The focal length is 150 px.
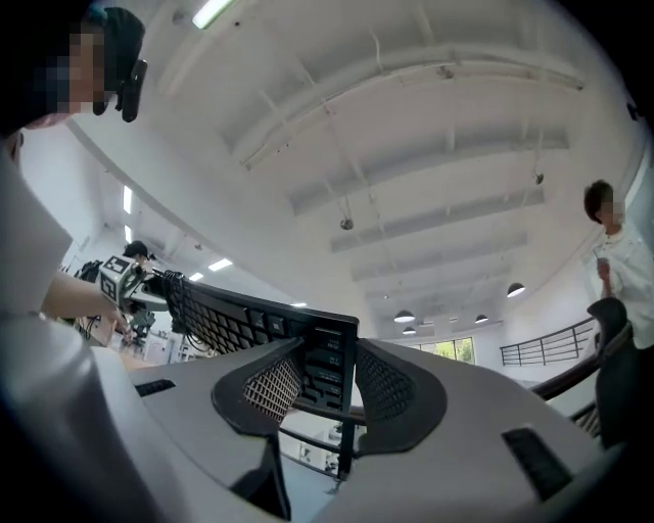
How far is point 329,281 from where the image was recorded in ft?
12.540

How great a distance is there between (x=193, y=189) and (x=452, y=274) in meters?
5.872

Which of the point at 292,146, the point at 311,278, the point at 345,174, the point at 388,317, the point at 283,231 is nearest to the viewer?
the point at 292,146

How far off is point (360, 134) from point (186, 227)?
94.37 inches

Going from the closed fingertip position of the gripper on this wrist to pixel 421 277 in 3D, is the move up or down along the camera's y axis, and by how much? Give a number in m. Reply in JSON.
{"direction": "down", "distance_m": 0.345}

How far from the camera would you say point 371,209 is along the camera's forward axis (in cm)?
272.8

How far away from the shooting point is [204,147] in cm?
136.0

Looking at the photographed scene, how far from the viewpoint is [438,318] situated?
16.530 ft

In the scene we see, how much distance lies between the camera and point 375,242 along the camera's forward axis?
3.377 m

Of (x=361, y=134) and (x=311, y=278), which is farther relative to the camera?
(x=311, y=278)

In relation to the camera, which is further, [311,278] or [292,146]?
[311,278]

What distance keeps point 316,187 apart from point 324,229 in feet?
3.274

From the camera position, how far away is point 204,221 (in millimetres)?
1451

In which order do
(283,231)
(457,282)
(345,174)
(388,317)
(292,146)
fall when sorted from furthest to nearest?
1. (388,317)
2. (457,282)
3. (283,231)
4. (345,174)
5. (292,146)

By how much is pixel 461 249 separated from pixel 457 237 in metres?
0.536

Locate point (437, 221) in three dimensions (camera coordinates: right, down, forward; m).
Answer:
(2.326, -0.901, 2.790)

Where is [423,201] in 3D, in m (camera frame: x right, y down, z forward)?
(1.827, -1.182, 2.544)

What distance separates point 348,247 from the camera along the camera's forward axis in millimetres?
3530

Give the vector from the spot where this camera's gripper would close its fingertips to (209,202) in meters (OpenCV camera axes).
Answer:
(-1.379, -0.776, 1.393)

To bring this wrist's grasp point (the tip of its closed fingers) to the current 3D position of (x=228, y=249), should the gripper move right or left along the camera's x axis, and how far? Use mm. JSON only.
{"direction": "left", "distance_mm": 1203}

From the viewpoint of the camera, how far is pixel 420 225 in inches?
115.53

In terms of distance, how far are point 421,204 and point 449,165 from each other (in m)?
0.882

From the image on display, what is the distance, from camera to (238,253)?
71.78 inches

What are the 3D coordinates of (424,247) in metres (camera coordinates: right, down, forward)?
(2.396, -0.398, 3.434)

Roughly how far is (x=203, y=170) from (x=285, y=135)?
1113 millimetres

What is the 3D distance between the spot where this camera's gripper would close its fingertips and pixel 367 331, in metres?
6.603

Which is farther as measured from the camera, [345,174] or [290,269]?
[290,269]
